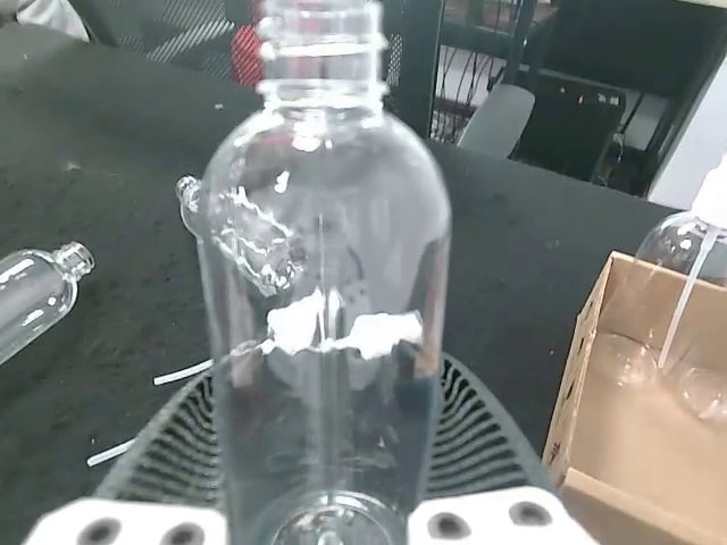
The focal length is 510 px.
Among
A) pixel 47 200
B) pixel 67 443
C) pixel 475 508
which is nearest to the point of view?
pixel 475 508

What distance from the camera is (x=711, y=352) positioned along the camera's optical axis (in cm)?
27.8

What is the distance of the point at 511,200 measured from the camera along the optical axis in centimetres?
36.6

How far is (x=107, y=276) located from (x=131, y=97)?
0.742 feet

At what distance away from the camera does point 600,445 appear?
0.814 feet

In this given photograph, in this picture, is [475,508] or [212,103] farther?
[212,103]

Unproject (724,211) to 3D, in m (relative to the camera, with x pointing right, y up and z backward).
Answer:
(0.171, 0.025, -0.241)

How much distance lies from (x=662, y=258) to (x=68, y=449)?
304 mm

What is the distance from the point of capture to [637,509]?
187 mm

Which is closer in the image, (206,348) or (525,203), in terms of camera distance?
(206,348)

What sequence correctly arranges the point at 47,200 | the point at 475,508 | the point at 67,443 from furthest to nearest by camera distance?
the point at 47,200
the point at 67,443
the point at 475,508

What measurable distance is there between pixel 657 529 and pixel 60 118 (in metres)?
0.476

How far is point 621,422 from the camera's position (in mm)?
258

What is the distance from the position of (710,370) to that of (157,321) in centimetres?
30.1

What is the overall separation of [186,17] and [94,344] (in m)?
0.577

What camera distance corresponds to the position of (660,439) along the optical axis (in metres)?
0.253

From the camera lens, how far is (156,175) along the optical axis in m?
0.372

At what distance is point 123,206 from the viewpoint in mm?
346

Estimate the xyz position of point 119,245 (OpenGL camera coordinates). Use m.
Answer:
(-0.145, 0.013, -0.318)

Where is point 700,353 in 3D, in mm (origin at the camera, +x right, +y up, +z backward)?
(187, -48, -282)

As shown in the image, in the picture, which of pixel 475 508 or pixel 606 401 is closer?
pixel 475 508

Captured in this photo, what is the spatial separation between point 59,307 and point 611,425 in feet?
0.953

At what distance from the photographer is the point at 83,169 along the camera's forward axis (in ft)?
1.226
